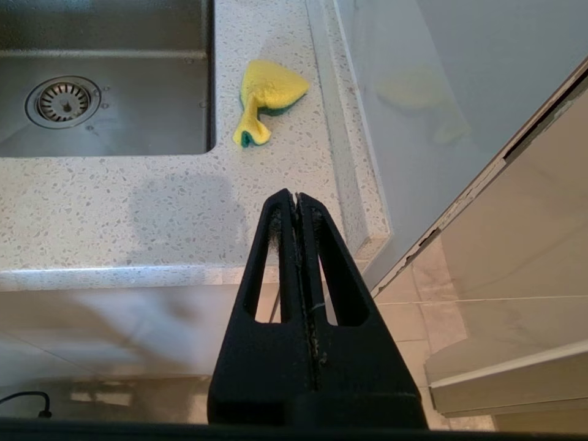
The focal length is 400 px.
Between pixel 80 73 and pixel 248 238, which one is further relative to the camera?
pixel 80 73

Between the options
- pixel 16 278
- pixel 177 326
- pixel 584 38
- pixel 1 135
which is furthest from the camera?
pixel 1 135

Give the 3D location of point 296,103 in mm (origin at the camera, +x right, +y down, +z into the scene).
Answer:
(2, -109, 374)

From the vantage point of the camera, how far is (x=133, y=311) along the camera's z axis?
0.351 m

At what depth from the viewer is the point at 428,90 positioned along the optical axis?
22.3cm

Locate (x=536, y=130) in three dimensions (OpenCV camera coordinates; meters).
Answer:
(0.091, -0.034, 0.157)

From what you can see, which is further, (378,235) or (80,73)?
(80,73)

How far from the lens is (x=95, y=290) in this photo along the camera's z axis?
30.3 cm

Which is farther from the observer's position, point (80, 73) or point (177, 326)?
point (80, 73)

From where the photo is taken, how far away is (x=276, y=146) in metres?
0.347

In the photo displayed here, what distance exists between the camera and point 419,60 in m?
0.232

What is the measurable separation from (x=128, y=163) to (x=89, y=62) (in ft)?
1.486

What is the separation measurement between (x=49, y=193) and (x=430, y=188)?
0.274 m

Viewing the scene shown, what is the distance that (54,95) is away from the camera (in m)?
0.608

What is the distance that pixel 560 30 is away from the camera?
0.138 metres

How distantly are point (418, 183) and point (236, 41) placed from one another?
0.269 meters

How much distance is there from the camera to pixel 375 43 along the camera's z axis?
0.295 m

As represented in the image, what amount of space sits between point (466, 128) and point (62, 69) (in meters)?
0.680

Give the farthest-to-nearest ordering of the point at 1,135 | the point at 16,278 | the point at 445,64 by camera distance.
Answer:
the point at 1,135 > the point at 16,278 > the point at 445,64

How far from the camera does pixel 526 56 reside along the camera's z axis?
0.499 ft

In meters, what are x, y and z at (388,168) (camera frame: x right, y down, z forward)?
(0.064, -0.036, 0.281)

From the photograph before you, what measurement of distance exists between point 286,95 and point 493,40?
0.210 metres

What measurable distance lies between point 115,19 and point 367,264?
0.586m
